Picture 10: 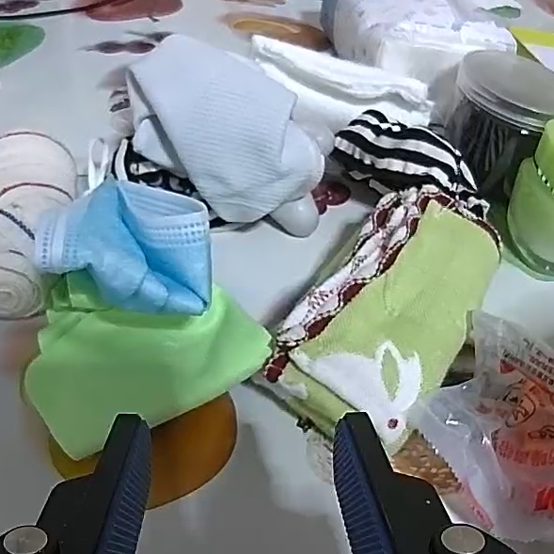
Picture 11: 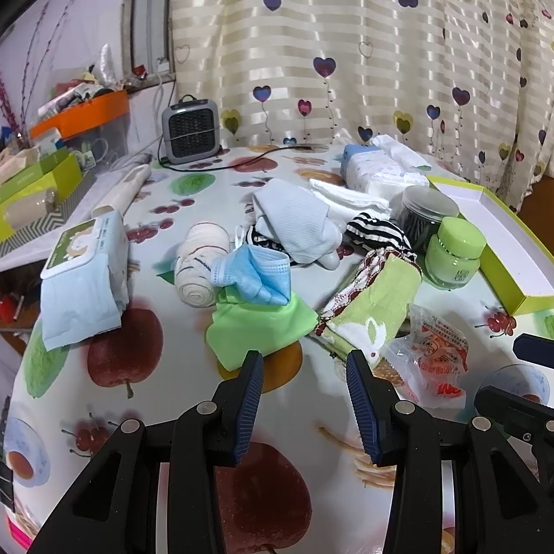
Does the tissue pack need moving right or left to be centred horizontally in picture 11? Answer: left
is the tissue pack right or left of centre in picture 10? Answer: right
